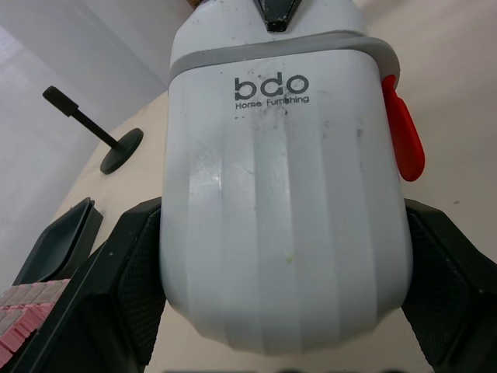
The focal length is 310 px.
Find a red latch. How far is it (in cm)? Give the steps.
Position in the image: (404, 139)
Opposite edges: (389, 75), (415, 179)
Apparent size = √((415 − 389)² + (179 − 75)²) = 107 px
Real size ≈ 3.2 cm
Distance from the camera = focal length × real size / apparent size = 310 × 3.2 / 107 = 9.3 cm
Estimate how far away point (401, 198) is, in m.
0.072
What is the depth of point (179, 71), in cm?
8.8
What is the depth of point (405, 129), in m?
0.091
